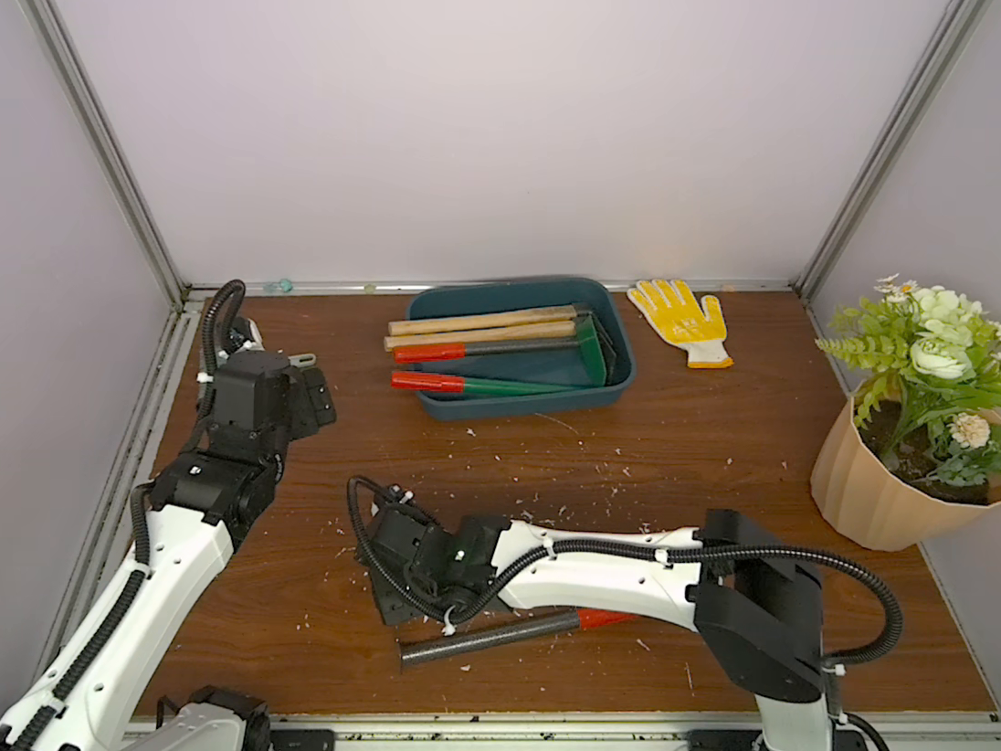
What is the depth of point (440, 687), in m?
0.806
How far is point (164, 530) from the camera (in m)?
0.513
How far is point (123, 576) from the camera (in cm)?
48.1
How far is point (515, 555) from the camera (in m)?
0.572
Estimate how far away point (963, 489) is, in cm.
82.6
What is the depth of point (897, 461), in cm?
86.7
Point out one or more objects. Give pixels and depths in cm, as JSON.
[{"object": "green tool red grip", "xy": [593, 362], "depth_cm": 105.3}, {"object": "green artificial flower plant", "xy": [936, 379], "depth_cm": 73.8}]
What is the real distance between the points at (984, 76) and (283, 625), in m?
1.201
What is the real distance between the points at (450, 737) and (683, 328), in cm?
75.3
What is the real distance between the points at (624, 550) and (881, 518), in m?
0.517
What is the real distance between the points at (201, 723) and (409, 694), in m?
0.272
